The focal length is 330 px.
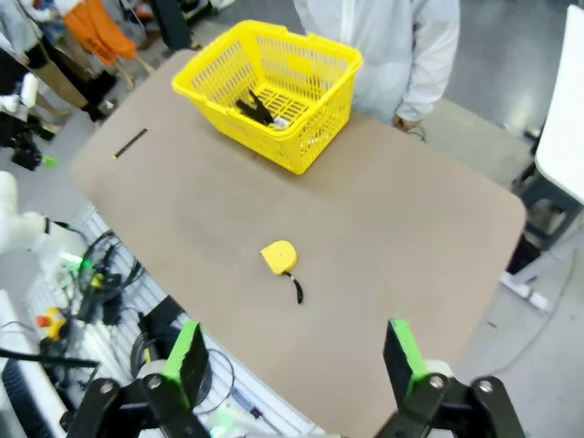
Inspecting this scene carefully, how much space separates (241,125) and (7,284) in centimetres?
265.0

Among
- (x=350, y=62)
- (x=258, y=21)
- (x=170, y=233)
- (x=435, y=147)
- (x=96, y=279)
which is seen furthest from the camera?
(x=258, y=21)

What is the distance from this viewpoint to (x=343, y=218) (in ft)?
2.14

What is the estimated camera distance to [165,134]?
0.86m

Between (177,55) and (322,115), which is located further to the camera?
(177,55)

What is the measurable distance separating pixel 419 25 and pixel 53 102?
3.89 m

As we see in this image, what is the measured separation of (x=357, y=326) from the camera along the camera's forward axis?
0.57 metres

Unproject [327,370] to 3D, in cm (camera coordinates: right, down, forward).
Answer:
(6.2, 25.4, 54.4)

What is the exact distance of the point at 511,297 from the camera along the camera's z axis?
1361 mm

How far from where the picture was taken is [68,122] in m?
2.63

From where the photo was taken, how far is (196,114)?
86.8cm

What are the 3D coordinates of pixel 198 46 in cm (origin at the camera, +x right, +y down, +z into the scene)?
(-82.4, -158.9, 255.7)

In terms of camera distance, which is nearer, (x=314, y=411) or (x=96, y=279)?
(x=314, y=411)

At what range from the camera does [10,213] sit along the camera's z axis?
61.4 centimetres

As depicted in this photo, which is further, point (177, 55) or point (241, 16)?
point (241, 16)

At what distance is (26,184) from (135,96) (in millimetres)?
2464

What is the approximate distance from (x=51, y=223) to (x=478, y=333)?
1.78 metres

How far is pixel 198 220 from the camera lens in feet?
2.37

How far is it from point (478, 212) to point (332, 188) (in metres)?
0.31

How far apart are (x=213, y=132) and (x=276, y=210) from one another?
0.30m

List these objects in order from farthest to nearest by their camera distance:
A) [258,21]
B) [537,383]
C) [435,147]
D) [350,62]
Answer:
[258,21] > [435,147] > [537,383] > [350,62]

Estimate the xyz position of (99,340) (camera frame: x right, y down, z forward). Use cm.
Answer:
(-55.8, 33.1, 80.9)

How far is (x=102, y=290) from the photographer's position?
2.785ft
